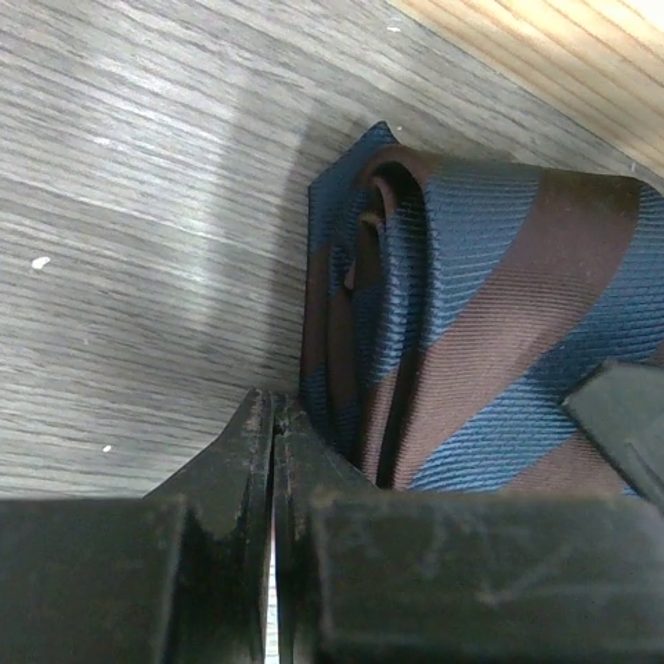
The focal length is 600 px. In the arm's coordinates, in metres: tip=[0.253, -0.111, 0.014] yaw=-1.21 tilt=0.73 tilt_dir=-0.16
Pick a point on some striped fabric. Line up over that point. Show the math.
Striped fabric: at (502, 273)
Spot straight below the gripper: (267, 404)
Gap right in the image: about 0.023 m
Gap up in the image: about 0.039 m
Image right, in the arm's axes = (cos(yaw), sin(yaw)) = (cos(-1.21), sin(-1.21)) = (0.353, -0.936)
Image up, in the arm's axes = (-sin(yaw), cos(yaw)) = (0.936, 0.353)
Move = gap right * image right + gap up * image up = 0.023 * (0.353, -0.936) + 0.039 * (0.936, 0.353) = (0.045, -0.008) m
New position = tip + move = (0.253, -0.111) + (0.045, -0.008) = (0.298, -0.119) m
Length of the move = sqrt(0.045^2 + (-0.008)^2) = 0.046 m
Lined up to begin with (within 0.02 m)? 0.046 >= 0.02, so no
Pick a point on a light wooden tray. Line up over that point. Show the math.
Light wooden tray: at (632, 62)
Spot straight below the gripper: (267, 404)
Gap right in the image: about 0.065 m
Gap up in the image: about 0.078 m
Image right, in the arm's axes = (cos(yaw), sin(yaw)) = (cos(-1.21), sin(-1.21)) = (0.353, -0.936)
Image up, in the arm's axes = (-sin(yaw), cos(yaw)) = (0.936, 0.353)
Move = gap right * image right + gap up * image up = 0.065 * (0.353, -0.936) + 0.078 * (0.936, 0.353) = (0.096, -0.033) m
New position = tip + move = (0.253, -0.111) + (0.096, -0.033) = (0.349, -0.144) m
Length of the move = sqrt(0.096^2 + (-0.033)^2) = 0.102 m
Lined up to begin with (within 0.02 m)? 0.102 >= 0.02, so no
